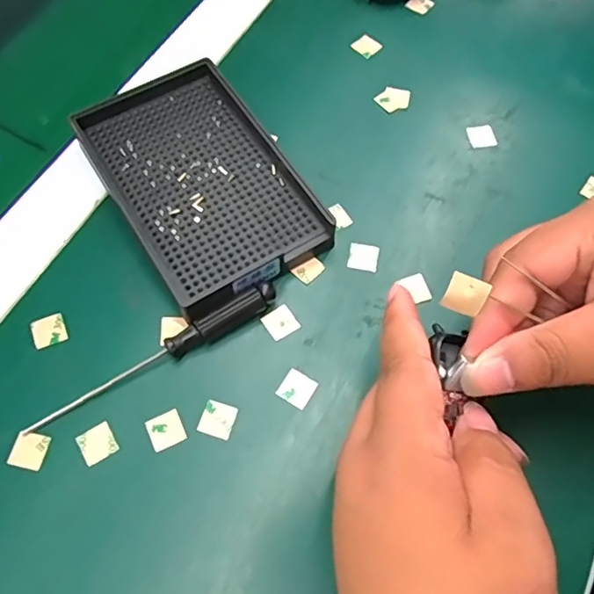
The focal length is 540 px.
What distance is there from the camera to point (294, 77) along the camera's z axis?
34.7cm

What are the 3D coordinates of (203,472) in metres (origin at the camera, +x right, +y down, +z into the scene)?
(-0.043, 0.080, 0.248)

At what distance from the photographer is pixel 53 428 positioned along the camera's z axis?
25.5cm

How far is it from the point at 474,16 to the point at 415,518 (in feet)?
1.151

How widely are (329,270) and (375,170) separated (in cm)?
7.2

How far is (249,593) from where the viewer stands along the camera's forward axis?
0.229 meters

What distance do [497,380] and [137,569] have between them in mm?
171

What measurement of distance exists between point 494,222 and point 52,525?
0.894 feet

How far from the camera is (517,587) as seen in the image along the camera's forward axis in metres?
0.159

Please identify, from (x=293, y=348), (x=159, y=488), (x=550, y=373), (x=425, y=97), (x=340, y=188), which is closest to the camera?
(x=550, y=373)

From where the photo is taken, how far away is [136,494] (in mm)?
244

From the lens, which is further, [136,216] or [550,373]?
[136,216]

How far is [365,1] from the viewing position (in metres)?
0.374

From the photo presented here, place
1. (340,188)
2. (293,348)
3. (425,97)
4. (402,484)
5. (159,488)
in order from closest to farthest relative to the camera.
(402,484) < (159,488) < (293,348) < (340,188) < (425,97)

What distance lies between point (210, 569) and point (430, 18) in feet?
1.199

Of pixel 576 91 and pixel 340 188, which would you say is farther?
pixel 576 91

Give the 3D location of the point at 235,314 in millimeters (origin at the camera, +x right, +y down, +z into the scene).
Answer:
(-30, 8, 266)

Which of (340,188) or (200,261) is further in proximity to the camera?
(340,188)

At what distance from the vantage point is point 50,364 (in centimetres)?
26.7

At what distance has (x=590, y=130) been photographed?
34.8 cm

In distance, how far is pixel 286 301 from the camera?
0.284 metres

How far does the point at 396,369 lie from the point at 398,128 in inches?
7.38

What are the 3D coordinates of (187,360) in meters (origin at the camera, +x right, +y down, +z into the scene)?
(-0.054, 0.032, 0.268)
